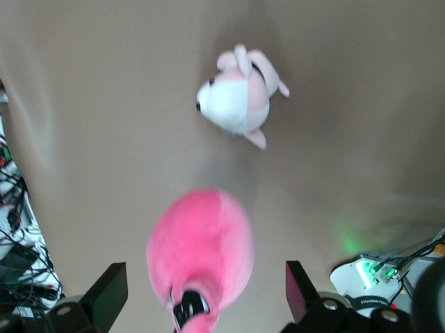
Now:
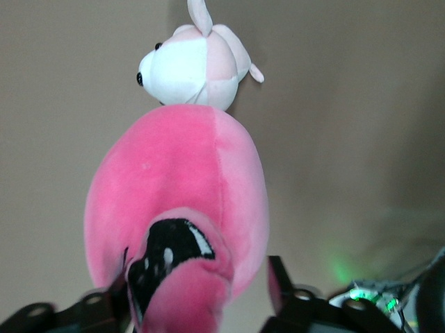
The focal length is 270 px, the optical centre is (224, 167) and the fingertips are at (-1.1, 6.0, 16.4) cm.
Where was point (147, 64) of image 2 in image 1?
[204, 97]
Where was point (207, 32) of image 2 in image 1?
[248, 75]
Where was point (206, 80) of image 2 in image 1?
[247, 112]
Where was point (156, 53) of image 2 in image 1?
[210, 89]
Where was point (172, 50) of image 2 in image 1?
[222, 89]
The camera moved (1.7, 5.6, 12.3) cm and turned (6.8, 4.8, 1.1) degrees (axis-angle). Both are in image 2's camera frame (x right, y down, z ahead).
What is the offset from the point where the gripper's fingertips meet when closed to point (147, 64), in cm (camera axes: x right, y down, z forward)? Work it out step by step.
In image 1: (204, 97)
Lens distortion: small
Corrected for the turn = (204, 97) rotated by (-6.8, -4.8, -1.1) degrees = (181, 130)
Disparity in y = 130 - 64 = 66 px
Pixels from centre = 130 - 167 = -37 px
Depth = (focal length * move down - pixels from centre * move ahead) / disparity = (270 * 5.6 - (-37) * 12.3) / 66 = (1512 - (-455.1)) / 66 = 1967.1 / 66 = 29.8 cm
Right of the camera: about -8.5 cm
Down from the camera: about -11.5 cm
Offset = (right, down, depth) - fingertips = (-8.5, -11.5, 29.8) - (-1.1, 6.0, 16.4) = (-7.4, -17.5, 13.4) cm
Between the fingers? no
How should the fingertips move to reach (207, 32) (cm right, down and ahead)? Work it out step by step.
In image 1: (248, 75)
Lens distortion: small
Corrected for the turn = (248, 75) rotated by (-6.8, -4.8, -1.1) degrees = (223, 110)
Disparity in y = 110 - 32 = 78 px
Pixels from centre = 110 - 167 = -57 px
Depth = (focal length * move down - pixels from centre * move ahead) / disparity = (270 * 5.6 - (-57) * 12.3) / 78 = (1512 - (-701.1)) / 78 = 2213.1 / 78 = 28.4 cm
Right of the camera: about -1.8 cm
Down from the camera: about -14.4 cm
Offset = (right, down, depth) - fingertips = (-1.8, -14.4, 28.4) - (-1.1, 6.0, 16.4) = (-0.7, -20.4, 12.0) cm
Between the fingers? no
